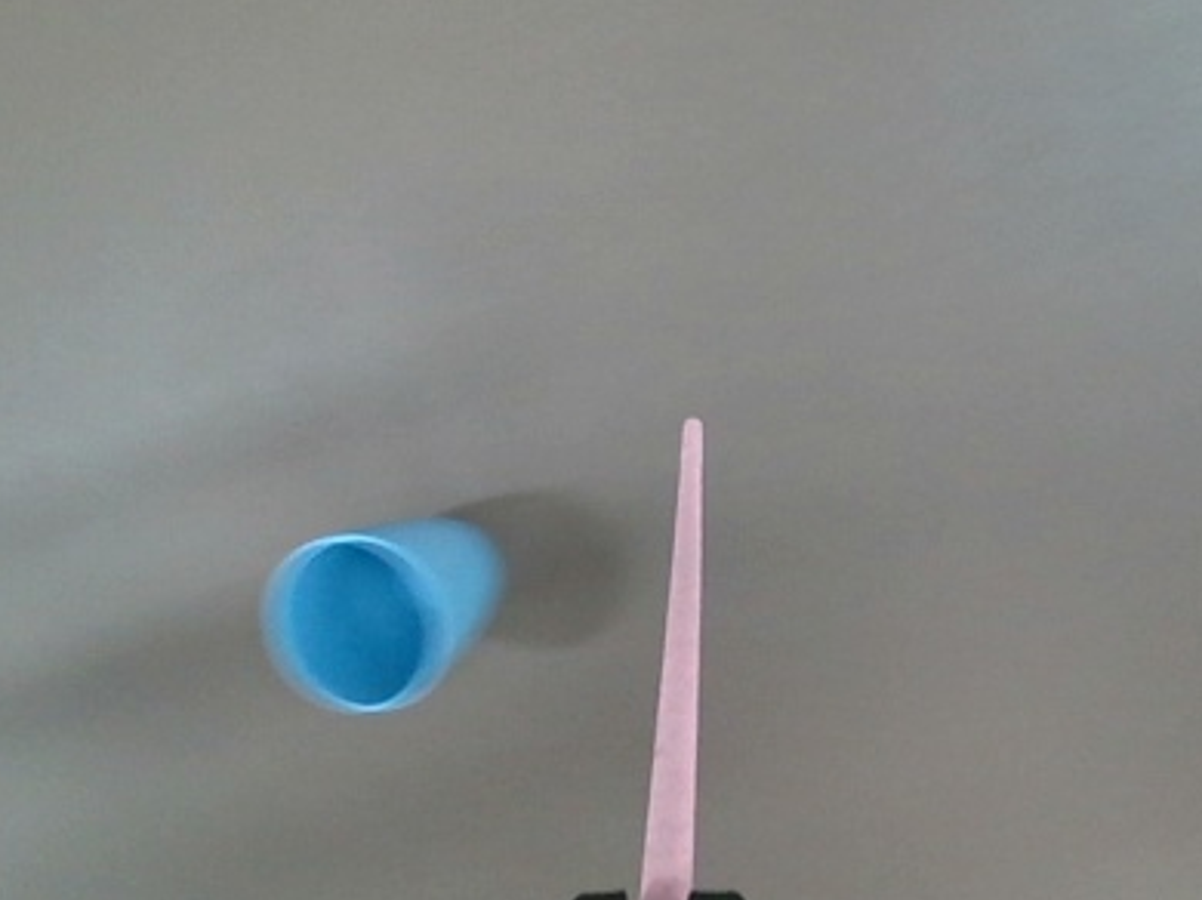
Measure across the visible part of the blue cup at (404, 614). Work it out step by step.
Real span: about 10.7 cm
Edges: (267, 638), (499, 599)
Apparent span = sqrt((499 - 267)^2 + (638 - 599)^2) = 235 px
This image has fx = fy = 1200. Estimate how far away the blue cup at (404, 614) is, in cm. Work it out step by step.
Distance from the camera = focal length * real span / apparent span = 1200 * 10.7 / 235 = 54.6 cm
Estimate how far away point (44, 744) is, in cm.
66.6
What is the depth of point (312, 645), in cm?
53.2
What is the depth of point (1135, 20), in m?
0.507
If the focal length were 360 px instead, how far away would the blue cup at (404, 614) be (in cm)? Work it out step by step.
Distance from the camera = focal length * real span / apparent span = 360 * 10.7 / 235 = 16.4 cm
